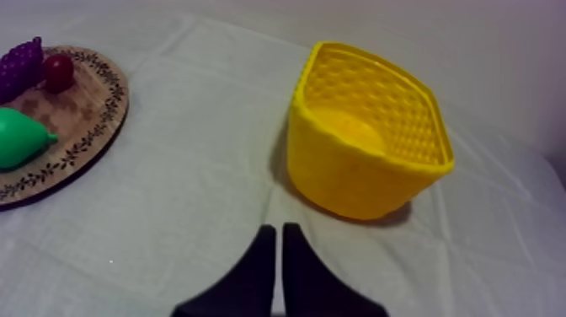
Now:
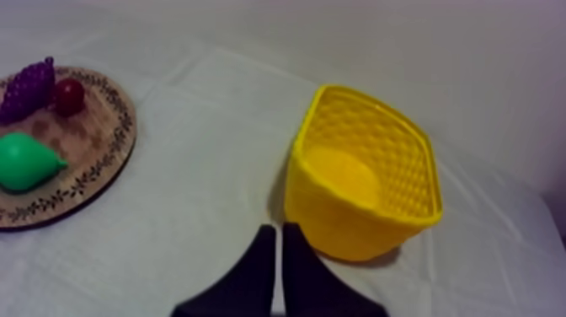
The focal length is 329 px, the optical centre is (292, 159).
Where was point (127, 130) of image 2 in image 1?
[119, 100]
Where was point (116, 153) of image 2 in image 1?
[108, 123]
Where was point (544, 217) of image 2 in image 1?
[551, 178]
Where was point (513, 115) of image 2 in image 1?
[513, 75]
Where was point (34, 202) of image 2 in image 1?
[23, 178]
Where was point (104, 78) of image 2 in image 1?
[94, 54]
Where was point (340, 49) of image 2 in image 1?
[334, 13]
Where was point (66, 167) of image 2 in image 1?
[57, 141]
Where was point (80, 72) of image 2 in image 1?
[69, 50]
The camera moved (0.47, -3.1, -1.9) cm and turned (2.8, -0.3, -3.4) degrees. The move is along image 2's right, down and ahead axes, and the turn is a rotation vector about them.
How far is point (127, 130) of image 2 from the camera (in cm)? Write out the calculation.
Match in image 1: (119, 100)
Lens distortion: too large to triangulate
Depth ≈ 38.7 cm
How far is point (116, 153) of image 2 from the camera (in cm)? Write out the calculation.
Match in image 1: (108, 123)
Lens distortion: too large to triangulate
Depth ≈ 35.5 cm
